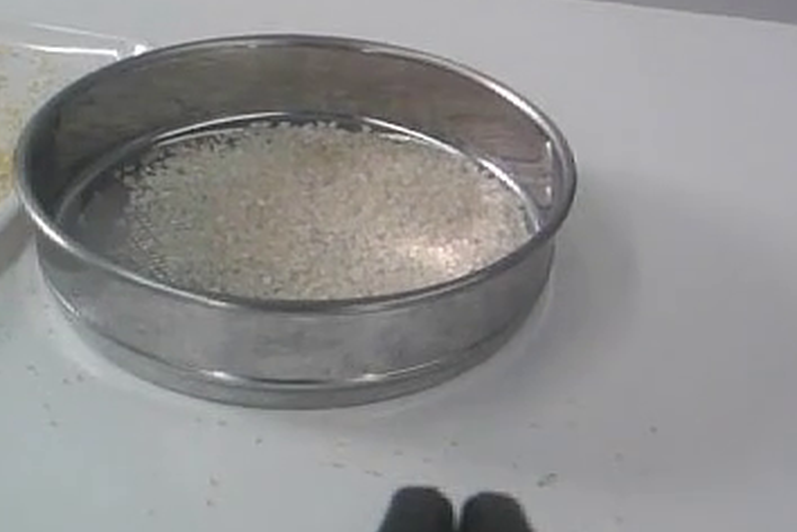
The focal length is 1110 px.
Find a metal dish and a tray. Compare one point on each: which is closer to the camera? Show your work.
Metal dish: pixel (257, 352), depth: about 35.2 cm
Tray: pixel (37, 59), depth: about 56.0 cm
Comparison: 35.2 < 56.0
Answer: metal dish
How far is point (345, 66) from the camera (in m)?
0.51
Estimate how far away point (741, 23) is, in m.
0.69
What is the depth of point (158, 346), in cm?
35.9
